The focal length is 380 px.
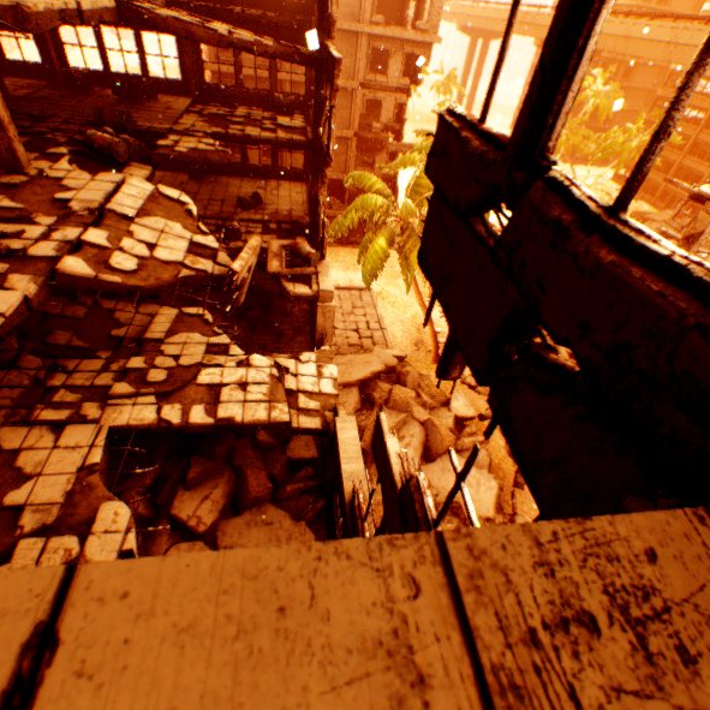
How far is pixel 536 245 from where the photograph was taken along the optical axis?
5.87ft

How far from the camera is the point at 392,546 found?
0.62m

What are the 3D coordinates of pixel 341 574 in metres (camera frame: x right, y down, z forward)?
(-0.02, 0.34, 0.58)

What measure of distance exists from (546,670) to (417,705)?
0.62 feet

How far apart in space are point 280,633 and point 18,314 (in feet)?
22.6

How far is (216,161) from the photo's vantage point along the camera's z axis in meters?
11.6

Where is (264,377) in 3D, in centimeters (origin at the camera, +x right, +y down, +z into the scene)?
(-214, 55, 917)

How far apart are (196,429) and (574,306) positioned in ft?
26.4

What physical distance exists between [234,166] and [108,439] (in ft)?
49.0

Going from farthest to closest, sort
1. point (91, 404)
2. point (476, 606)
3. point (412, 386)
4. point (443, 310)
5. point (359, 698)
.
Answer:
point (412, 386) > point (91, 404) > point (443, 310) > point (476, 606) > point (359, 698)

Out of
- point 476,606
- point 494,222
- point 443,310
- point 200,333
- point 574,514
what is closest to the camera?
point 476,606

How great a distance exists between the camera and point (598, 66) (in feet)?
212

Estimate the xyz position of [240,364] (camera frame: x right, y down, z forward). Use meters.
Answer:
(-2.83, 0.25, 9.57)

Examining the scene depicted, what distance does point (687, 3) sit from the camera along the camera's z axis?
58549 mm

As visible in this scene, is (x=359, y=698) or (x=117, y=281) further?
(x=117, y=281)

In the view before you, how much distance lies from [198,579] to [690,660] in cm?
73

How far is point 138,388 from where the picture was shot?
336 inches

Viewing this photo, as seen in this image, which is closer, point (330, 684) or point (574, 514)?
point (330, 684)

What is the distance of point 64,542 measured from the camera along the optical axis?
19.8 ft

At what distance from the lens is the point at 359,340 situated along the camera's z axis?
2536cm

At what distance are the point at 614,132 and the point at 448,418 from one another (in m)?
45.4

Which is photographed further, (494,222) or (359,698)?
(494,222)

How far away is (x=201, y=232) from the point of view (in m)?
8.83
